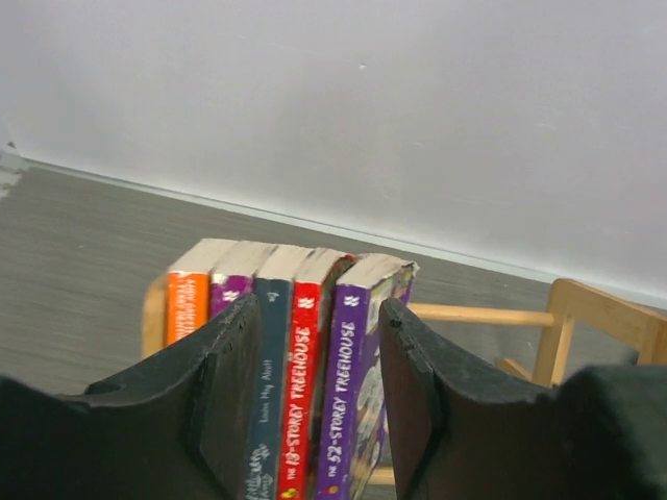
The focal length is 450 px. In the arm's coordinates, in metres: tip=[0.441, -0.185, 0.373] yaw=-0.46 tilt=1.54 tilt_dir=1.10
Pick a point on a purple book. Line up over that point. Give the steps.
Purple book: pixel (235, 271)
Going straight down, the gripper lands at: (272, 447)
Offset right in the image ≈ -0.034 m
Offset up in the image ≈ 0.079 m
Image right, in the arm's axes = (cos(yaw), sin(yaw)) = (cos(-0.46), sin(-0.46)) = (0.896, -0.444)
Image up, in the arm's axes = (-sin(yaw), cos(yaw)) = (0.444, 0.896)
Move = offset right * image right + offset up * image up = -0.034 * (0.896, -0.444) + 0.079 * (0.444, 0.896) = (0.005, 0.086) m
Goal = tip + move = (0.441, -0.185) + (0.005, 0.086) = (0.446, -0.099) m
Length of the move = sqrt(0.005^2 + 0.086^2) = 0.086 m
Lined up to begin with (within 0.02 m)? 0.086 >= 0.02, so no
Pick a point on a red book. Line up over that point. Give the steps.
Red book: pixel (326, 265)
Going straight down, the gripper lands at: (272, 447)
Offset right in the image ≈ 0.025 m
Offset up in the image ≈ 0.105 m
Image right, in the arm's axes = (cos(yaw), sin(yaw)) = (cos(-0.46), sin(-0.46)) = (0.896, -0.444)
Image up, in the arm's axes = (-sin(yaw), cos(yaw)) = (0.444, 0.896)
Move = offset right * image right + offset up * image up = 0.025 * (0.896, -0.444) + 0.105 * (0.444, 0.896) = (0.069, 0.083) m
Goal = tip + move = (0.441, -0.185) + (0.069, 0.083) = (0.510, -0.102) m
Length of the move = sqrt(0.069^2 + 0.083^2) = 0.108 m
Lined up to begin with (within 0.02 m)? 0.108 >= 0.02, so no
